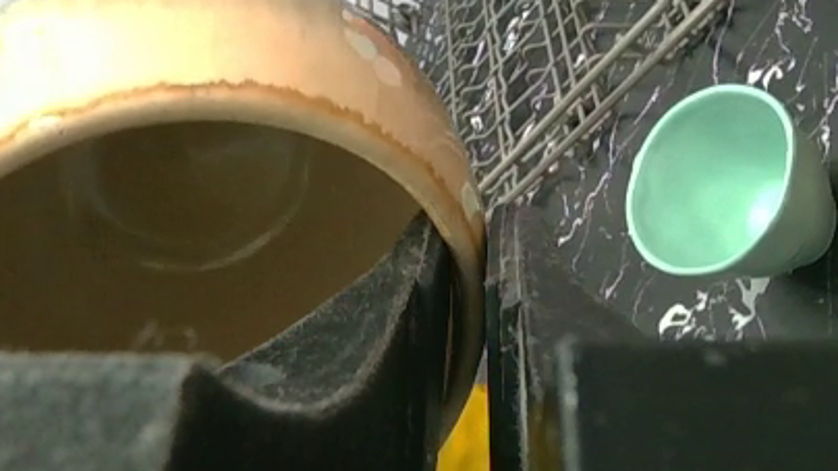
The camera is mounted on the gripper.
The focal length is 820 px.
the small teal ceramic cup at pixel (729, 181), width
(Unit: centimeters) No need to be exact.
9 cm

How far back from the lens is the dish rack at pixel (544, 15) in centimeters? No need to be exact.
64 cm

Find the real distance, not the image one, between the small teal ceramic cup at pixel (729, 181) and the dish rack at pixel (544, 15). (Unit: centimeters) No need to be exact.
29 cm

